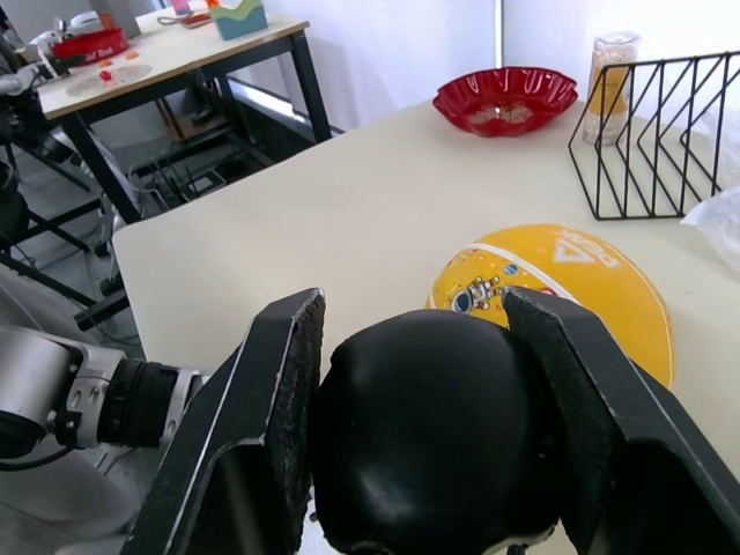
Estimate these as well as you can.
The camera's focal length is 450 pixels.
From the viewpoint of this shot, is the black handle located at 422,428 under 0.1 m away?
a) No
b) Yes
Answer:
b)
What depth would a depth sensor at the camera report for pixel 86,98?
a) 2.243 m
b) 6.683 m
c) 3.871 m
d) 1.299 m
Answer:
d)
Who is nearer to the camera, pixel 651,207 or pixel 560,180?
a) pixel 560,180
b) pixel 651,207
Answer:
b)
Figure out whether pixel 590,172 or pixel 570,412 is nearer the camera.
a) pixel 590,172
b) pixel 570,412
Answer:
b)
